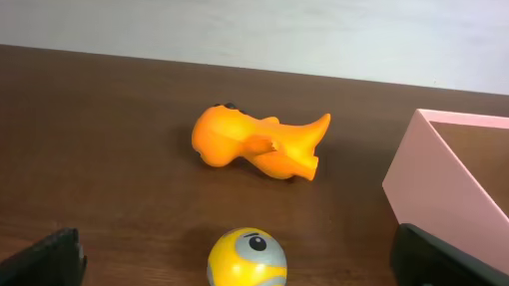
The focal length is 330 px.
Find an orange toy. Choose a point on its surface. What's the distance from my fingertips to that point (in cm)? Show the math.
Where the fingertips would meet: pixel (238, 242), depth ≈ 9.5 cm
Orange toy: pixel (275, 145), depth ≈ 32.1 cm
Ahead = object depth − fingertip depth = 32.1 − 9.5 = 22.6 cm
Right of the fingertips ≈ 3.5 cm
Down from the fingertips ≈ -1.6 cm
Total distance = √(ahead² + right² + down²) = √(22.6² + 3.5² + (-1.6)²) = 22.9 cm
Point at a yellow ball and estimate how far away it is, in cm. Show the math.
Pixel: (247, 258)
Edge pixels: (208, 267), (285, 267)
Apparent size = 285 − 208 = 77 px
Physical size ≈ 5.5 cm
Distance from the camera = focal length × physical size ÷ apparent size = 330 × 5.5 ÷ 77 = 23.6 cm
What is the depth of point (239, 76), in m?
0.586
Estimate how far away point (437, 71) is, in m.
0.610
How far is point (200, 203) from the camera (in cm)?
32.1
